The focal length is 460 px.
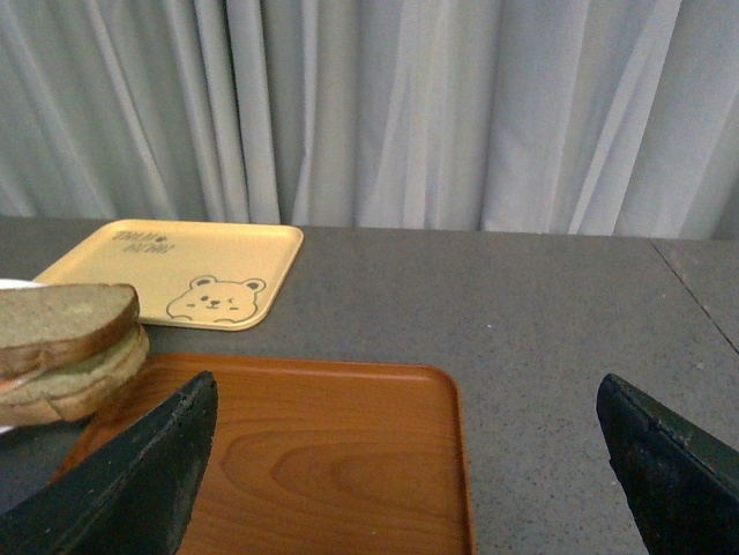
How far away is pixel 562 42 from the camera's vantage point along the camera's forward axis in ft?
1.603

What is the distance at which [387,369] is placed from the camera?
16.91 inches

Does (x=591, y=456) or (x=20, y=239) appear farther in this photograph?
(x=20, y=239)

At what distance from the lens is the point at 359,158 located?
0.628 metres

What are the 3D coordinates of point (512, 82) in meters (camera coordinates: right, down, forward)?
(0.168, -0.236, 0.539)

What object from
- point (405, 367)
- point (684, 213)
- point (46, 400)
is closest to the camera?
point (46, 400)

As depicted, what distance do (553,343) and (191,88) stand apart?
53.8 cm

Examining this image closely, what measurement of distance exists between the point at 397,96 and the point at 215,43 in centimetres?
23.2

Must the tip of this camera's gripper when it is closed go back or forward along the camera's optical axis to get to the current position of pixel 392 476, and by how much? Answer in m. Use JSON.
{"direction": "forward", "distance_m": 0.244}

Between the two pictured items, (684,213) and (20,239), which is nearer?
(684,213)

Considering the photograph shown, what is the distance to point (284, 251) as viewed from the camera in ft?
2.065

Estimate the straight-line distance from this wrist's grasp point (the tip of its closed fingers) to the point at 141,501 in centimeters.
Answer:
5.4

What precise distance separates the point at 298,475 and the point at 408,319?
0.213 meters

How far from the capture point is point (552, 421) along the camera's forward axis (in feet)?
1.272

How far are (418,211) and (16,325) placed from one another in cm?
48.2

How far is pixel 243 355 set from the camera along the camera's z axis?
1.511 ft

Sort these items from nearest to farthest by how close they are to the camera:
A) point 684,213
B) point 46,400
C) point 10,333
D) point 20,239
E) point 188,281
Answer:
1. point 46,400
2. point 10,333
3. point 188,281
4. point 684,213
5. point 20,239

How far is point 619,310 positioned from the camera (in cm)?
51.5

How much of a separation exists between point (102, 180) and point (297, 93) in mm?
352

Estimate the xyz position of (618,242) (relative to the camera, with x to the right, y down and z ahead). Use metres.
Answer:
(0.347, -0.057, 0.640)

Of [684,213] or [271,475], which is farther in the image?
[684,213]

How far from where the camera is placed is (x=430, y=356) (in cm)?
45.4

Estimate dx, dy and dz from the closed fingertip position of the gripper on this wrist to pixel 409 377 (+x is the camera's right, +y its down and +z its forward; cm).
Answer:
(2.9, 6.5, 32.7)

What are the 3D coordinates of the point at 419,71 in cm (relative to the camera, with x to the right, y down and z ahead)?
(5.9, -25.1, 54.2)

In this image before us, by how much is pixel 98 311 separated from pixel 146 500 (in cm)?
34.3

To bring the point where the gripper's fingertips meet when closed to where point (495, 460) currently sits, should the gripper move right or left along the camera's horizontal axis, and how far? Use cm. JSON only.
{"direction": "right", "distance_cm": 9.0}

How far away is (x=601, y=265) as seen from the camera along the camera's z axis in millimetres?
593
